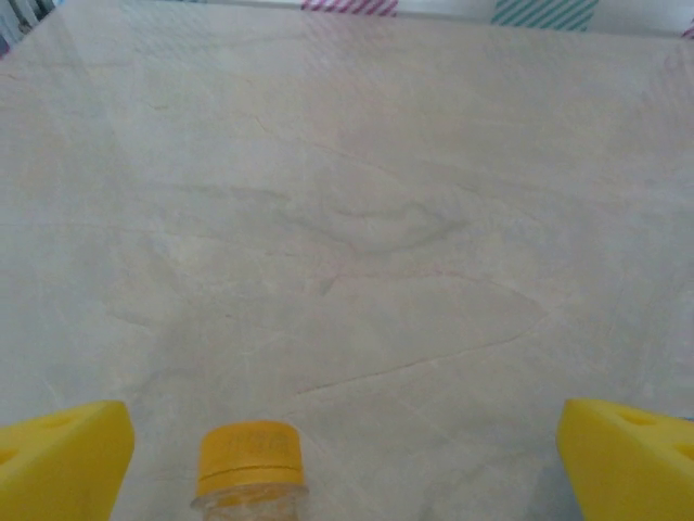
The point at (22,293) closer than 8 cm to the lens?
no
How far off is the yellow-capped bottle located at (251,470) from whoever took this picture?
The yellow-capped bottle located at (251,470) sits 11.3 cm from the camera.
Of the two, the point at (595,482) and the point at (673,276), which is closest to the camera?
Looking at the point at (595,482) and the point at (673,276), the camera sits closer to the point at (595,482).
